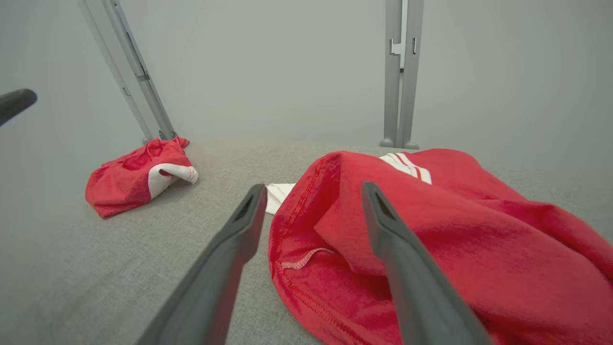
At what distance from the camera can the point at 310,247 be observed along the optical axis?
0.209 m

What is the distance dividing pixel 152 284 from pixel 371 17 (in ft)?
2.162

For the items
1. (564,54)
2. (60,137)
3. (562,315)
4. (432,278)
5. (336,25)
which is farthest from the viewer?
(60,137)

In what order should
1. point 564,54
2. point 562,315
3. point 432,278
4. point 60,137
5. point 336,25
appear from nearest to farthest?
point 432,278
point 562,315
point 564,54
point 336,25
point 60,137

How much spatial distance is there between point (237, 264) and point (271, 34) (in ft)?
2.481

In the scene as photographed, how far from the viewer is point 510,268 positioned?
0.129 metres

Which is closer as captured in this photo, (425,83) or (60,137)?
(425,83)

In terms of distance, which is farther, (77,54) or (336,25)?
(77,54)

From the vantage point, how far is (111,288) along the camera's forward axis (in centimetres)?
22.7

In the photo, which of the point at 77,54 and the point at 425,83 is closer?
the point at 425,83

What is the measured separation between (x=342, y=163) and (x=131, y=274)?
241 millimetres

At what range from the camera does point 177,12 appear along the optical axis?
787 millimetres

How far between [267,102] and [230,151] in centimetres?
41.1

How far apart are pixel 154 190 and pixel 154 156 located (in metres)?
0.100

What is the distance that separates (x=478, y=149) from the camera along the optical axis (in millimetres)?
595

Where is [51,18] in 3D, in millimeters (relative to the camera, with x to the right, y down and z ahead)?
(-838, -501, 721)

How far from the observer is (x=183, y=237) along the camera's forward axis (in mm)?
265

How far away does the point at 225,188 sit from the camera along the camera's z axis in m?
0.338

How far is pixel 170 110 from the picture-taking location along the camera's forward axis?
107.1 cm

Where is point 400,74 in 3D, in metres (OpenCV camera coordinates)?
(0.239, -0.244, 0.598)

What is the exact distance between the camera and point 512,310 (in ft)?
0.396

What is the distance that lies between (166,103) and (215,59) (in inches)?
15.76

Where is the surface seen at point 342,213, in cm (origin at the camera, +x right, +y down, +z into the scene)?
(2.6, 3.1, 17.0)
